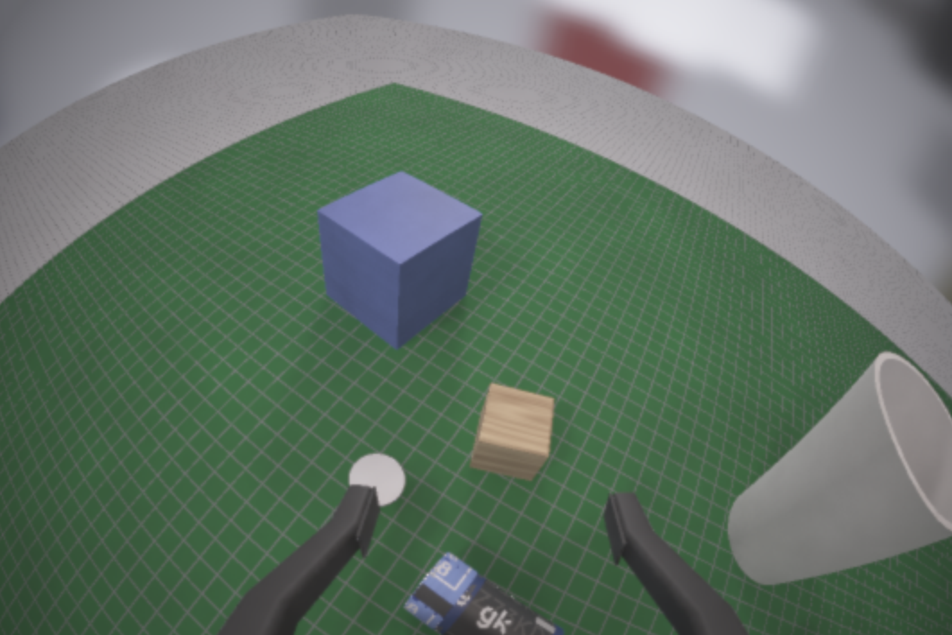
remaining stroke from the jaw tips to the cube at (x=397, y=255) (cm): 6.6
remaining stroke from the jaw tips to the coin (cm): 2.6
remaining stroke from the jaw tips to the cube at (x=513, y=433) (cm): 3.1
